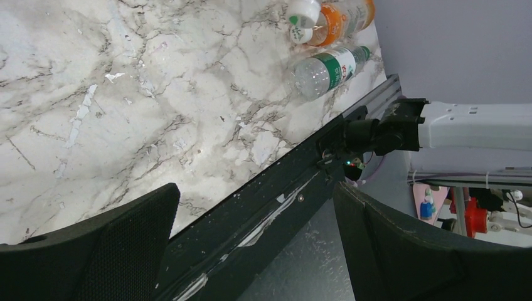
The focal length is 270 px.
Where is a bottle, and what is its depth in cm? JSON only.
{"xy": [325, 69], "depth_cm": 40.1}
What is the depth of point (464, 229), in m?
1.250
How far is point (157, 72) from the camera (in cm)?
29.0
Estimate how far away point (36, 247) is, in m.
0.063
